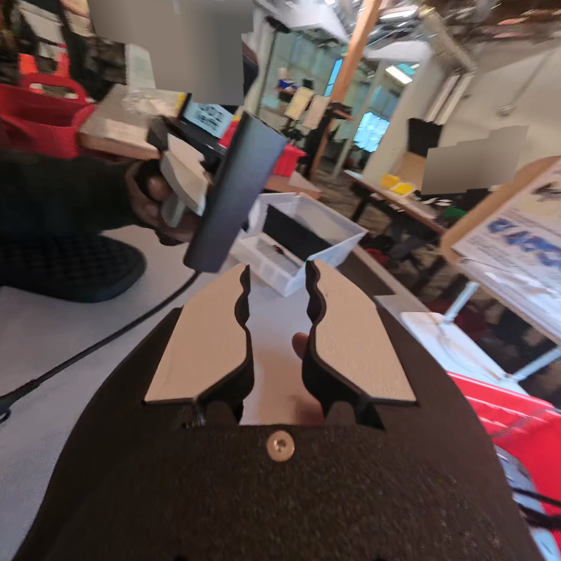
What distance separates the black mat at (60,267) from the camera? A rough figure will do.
About 29 cm.
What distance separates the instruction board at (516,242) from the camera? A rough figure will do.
About 39 cm.
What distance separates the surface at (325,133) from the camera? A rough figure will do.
About 322 cm.
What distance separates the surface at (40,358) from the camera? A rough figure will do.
About 23 cm.
